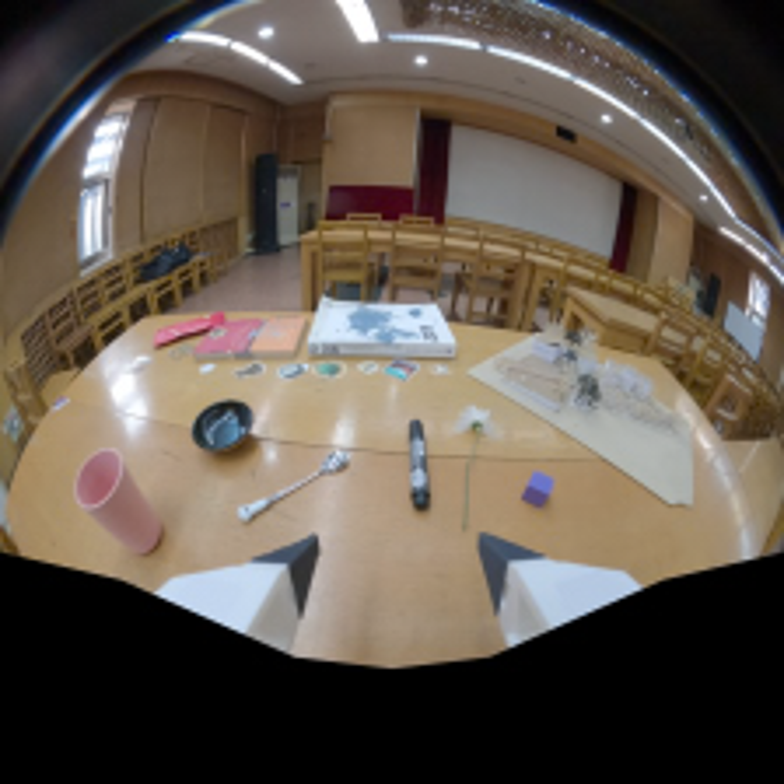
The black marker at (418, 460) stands 21 millimetres high.
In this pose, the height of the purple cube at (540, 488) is 28 millimetres.
